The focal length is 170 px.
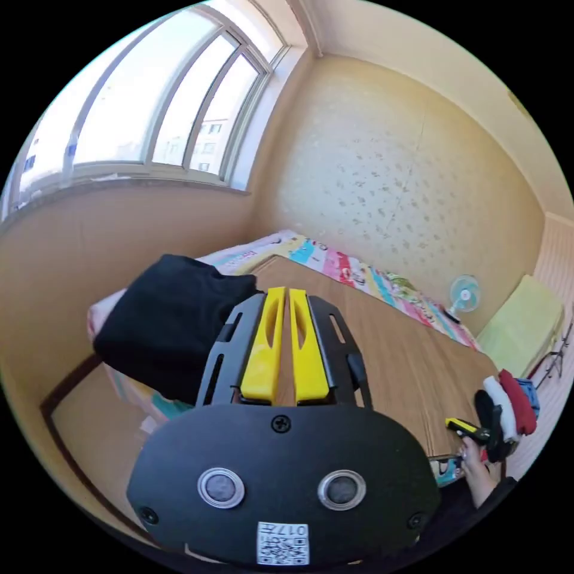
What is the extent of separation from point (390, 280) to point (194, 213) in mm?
1725

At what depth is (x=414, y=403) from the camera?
1.150 ft

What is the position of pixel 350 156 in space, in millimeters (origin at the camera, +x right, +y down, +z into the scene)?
(583, -1284, 1235)

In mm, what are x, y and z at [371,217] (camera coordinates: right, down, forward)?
(787, -715, 1413)

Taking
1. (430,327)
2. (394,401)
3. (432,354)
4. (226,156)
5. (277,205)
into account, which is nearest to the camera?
(394,401)

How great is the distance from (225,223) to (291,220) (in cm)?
66.8

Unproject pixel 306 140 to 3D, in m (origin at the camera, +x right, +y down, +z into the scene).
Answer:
(0.176, -1.509, 1.267)

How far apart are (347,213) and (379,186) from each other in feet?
1.390

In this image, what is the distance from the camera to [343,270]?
1.175m

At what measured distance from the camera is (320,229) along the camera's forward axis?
161.0 cm

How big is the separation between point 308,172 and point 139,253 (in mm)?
1582

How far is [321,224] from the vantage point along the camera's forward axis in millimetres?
1586

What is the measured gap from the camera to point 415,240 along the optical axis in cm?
133.9

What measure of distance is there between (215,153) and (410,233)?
1.946 metres

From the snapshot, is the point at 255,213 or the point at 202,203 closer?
the point at 202,203

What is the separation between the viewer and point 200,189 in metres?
0.927

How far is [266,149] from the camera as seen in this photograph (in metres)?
1.264

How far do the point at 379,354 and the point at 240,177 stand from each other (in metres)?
1.673

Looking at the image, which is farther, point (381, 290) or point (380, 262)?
point (380, 262)

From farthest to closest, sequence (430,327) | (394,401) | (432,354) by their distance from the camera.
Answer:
(430,327) → (432,354) → (394,401)

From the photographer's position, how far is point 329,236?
160.7cm

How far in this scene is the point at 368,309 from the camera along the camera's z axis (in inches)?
30.65

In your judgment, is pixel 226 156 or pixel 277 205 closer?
pixel 226 156
